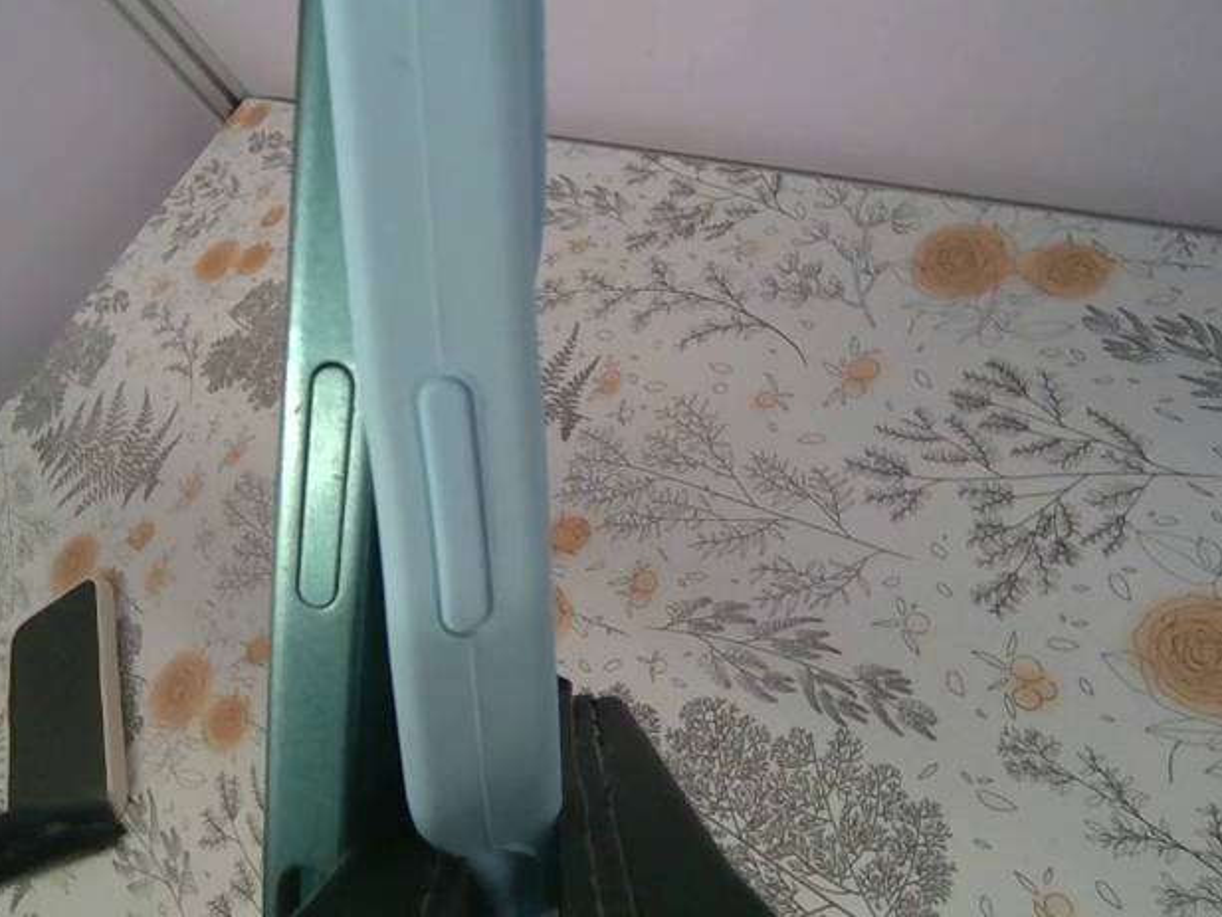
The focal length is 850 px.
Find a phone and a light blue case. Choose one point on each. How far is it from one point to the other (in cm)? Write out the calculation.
Phone: at (68, 769), depth ≈ 44.2 cm
Light blue case: at (436, 26), depth ≈ 4.8 cm
Offset in the image plane ≈ 29.9 cm
Depth offset = 44.2 - 4.8 = 39.4 cm
Straight-line distance = √(offset in the image plane² + depth offset²) = √(29.9² + 39.4²) = 49.5 cm
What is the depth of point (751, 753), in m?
0.314
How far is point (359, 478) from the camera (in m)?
0.062
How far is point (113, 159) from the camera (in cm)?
72.2
